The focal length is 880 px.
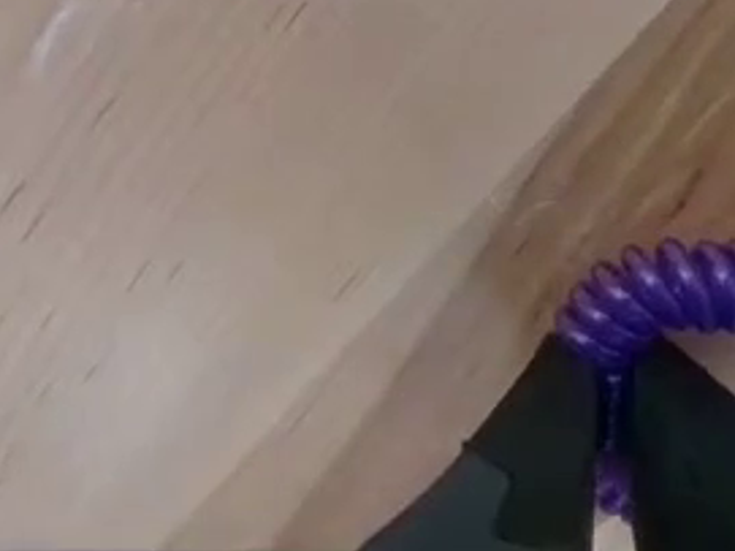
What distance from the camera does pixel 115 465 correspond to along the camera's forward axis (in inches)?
4.79

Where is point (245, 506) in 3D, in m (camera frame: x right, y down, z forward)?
(-0.015, 0.030, 0.121)

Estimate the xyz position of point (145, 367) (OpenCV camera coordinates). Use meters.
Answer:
(-0.026, 0.011, 0.113)

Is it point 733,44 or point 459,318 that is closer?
point 733,44

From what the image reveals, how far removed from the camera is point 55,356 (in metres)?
0.114

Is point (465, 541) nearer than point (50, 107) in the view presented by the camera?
Yes

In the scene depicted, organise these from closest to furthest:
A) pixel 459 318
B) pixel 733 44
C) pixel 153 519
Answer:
pixel 733 44 → pixel 459 318 → pixel 153 519

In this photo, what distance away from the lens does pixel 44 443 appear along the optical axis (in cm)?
12.2

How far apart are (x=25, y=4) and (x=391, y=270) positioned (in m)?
0.045

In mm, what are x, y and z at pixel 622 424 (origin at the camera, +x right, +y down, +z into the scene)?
(28, 17, 95)

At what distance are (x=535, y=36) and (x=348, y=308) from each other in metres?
0.038

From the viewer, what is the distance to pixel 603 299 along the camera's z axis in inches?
3.56

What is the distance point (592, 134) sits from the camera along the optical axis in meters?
0.087

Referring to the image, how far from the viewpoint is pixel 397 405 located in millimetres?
109

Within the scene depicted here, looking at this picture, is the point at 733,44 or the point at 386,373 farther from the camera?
the point at 386,373

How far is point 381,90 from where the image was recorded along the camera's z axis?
0.294 feet

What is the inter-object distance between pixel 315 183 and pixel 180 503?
0.051 metres

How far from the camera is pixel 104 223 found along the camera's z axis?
104 mm

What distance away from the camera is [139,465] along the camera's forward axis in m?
0.121

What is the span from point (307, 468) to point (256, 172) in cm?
4.0

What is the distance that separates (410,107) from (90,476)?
67 millimetres

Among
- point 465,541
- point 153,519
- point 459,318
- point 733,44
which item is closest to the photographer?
point 465,541

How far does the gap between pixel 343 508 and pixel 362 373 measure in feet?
0.072
